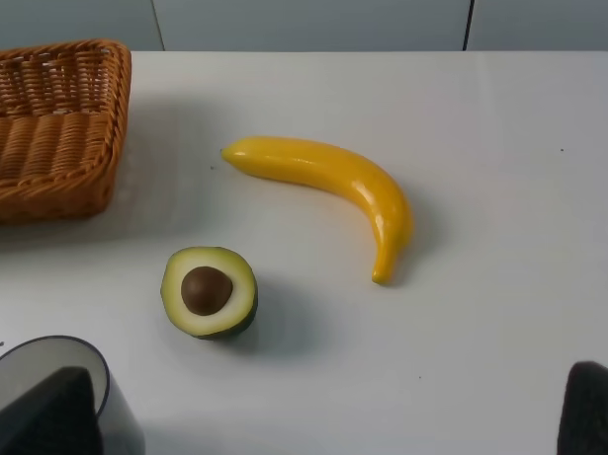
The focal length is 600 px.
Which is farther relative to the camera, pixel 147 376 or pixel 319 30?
pixel 319 30

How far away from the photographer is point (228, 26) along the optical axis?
810 mm

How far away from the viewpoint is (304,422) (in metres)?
0.39

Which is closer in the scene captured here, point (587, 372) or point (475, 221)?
point (587, 372)

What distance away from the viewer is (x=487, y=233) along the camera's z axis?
48.6 centimetres

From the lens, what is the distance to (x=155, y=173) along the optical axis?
21.29 inches

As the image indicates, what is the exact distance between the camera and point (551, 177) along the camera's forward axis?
0.53 meters

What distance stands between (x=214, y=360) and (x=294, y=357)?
0.06 m

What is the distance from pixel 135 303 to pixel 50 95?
0.26 meters

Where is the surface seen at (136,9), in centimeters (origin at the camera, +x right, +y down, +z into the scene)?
(-22.1, -28.9, 80.6)

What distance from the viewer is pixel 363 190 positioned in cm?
48.3

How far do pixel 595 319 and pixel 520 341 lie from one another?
0.197ft

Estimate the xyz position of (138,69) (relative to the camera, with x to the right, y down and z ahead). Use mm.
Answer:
(-178, -171, 656)

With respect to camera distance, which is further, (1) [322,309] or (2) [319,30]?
(2) [319,30]

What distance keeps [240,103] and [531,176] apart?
0.29 metres

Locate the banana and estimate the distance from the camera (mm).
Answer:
[338, 183], 499 mm

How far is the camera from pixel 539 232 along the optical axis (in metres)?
0.48

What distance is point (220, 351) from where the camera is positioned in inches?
16.50
